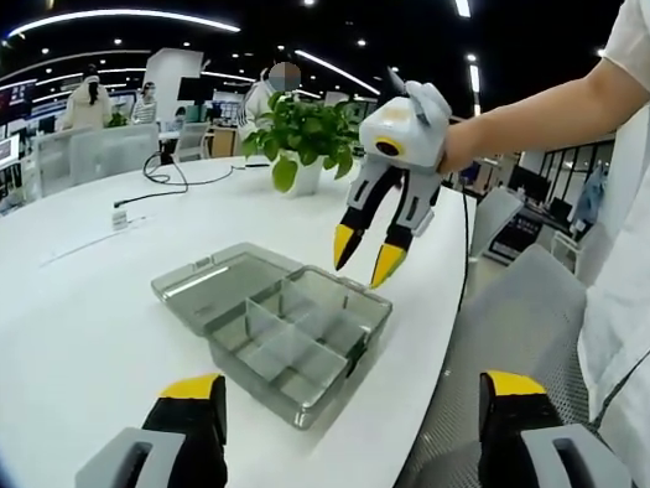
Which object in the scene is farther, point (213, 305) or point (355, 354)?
point (213, 305)

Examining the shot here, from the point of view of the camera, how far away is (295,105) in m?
0.677

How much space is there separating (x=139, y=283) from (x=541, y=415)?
0.416 metres

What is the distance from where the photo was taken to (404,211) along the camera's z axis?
254mm

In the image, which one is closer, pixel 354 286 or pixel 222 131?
pixel 354 286

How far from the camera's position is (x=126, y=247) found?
36.6 centimetres

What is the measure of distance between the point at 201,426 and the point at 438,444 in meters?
0.211

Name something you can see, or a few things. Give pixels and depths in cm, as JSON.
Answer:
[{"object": "potted plant", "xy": [301, 141], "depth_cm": 66.9}, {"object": "box", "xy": [318, 395], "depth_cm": 16.1}]

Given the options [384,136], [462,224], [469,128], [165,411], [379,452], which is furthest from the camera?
[462,224]

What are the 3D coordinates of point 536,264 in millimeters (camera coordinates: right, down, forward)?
(266, 21, 250)

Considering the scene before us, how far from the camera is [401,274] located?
0.440m

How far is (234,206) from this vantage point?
61.2 centimetres

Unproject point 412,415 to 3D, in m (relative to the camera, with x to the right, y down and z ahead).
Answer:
(0.079, 0.159, 0.194)

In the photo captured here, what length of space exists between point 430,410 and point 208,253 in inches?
15.15

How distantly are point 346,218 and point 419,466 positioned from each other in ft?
0.854

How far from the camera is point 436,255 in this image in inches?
21.34

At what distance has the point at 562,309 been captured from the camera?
17.0cm

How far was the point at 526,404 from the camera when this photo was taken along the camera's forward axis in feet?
0.193
